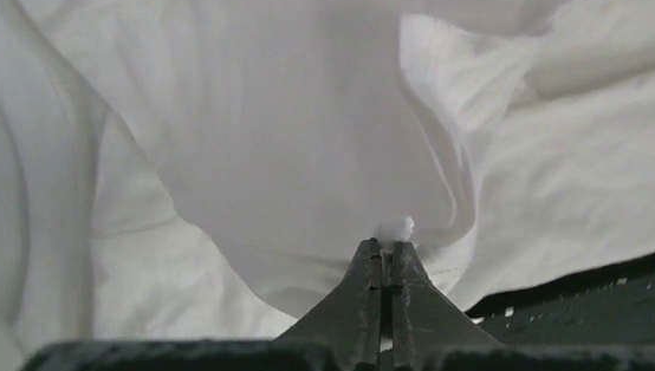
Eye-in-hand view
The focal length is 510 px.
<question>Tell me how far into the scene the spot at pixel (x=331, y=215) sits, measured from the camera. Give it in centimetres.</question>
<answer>Around 23.9 centimetres</answer>
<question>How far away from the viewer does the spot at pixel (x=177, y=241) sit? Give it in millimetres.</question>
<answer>Around 234 millimetres</answer>
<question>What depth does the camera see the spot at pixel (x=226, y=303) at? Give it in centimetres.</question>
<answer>Around 24.3 centimetres</answer>
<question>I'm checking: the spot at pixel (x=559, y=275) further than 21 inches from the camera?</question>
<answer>No</answer>
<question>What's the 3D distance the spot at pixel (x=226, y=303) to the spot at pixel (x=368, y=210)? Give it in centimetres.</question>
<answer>Around 7.8 centimetres</answer>
